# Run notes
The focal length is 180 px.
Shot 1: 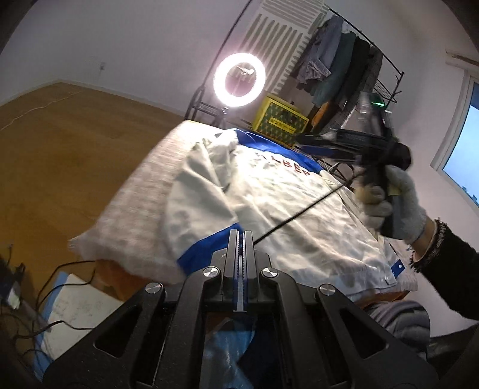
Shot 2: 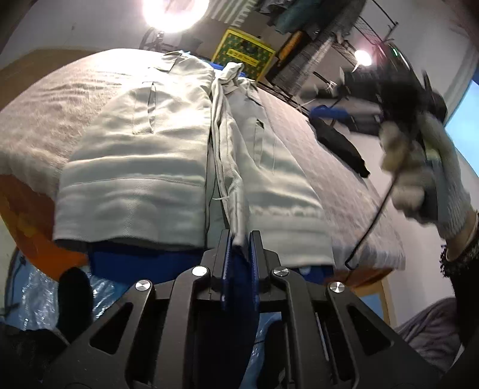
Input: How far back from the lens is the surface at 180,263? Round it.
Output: 12 centimeters
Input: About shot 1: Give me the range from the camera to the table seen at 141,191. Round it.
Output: 31 centimeters
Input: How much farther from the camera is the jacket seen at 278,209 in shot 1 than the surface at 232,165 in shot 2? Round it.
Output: 25 centimeters
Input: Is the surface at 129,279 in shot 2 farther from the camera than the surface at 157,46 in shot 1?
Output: Nope
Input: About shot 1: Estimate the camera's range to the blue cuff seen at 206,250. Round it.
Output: 21 centimeters
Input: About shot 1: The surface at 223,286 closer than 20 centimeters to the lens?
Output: Yep
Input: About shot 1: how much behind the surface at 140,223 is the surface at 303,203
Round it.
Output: 23 centimeters
